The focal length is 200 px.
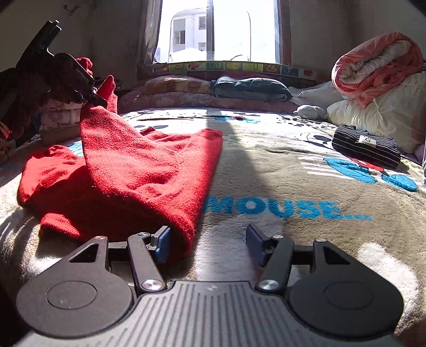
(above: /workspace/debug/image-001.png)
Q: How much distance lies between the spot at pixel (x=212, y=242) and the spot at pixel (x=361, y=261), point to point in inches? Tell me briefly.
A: They're about 5.0 inches apart.
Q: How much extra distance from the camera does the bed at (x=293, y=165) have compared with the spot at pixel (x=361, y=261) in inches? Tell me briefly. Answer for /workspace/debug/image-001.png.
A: Looks like 7.2 inches.
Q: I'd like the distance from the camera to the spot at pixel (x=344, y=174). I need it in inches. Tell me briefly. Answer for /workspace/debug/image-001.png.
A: Looks like 10.6 inches.
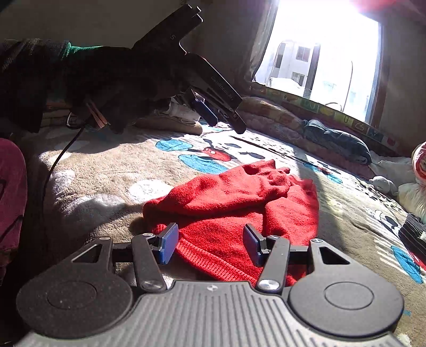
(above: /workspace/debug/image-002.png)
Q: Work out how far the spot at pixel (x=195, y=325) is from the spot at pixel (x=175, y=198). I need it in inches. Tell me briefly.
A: I get 6.9 inches.
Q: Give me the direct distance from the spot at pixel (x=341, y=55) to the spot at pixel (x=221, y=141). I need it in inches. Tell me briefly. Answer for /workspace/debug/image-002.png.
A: About 68.8 inches.
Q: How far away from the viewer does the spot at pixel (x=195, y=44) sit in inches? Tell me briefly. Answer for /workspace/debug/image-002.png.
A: Close to 81.9 inches.
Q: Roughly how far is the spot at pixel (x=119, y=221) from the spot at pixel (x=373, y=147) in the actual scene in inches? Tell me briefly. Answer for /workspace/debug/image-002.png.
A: ~75.2 inches
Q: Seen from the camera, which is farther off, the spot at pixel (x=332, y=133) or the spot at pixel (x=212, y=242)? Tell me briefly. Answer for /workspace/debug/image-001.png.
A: Farther: the spot at pixel (x=332, y=133)
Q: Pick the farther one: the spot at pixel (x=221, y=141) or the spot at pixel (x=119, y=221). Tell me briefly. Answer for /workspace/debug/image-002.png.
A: The spot at pixel (x=221, y=141), by depth.
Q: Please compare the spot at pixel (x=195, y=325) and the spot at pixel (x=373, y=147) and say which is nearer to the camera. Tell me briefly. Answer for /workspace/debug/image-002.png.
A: The spot at pixel (x=195, y=325) is closer.
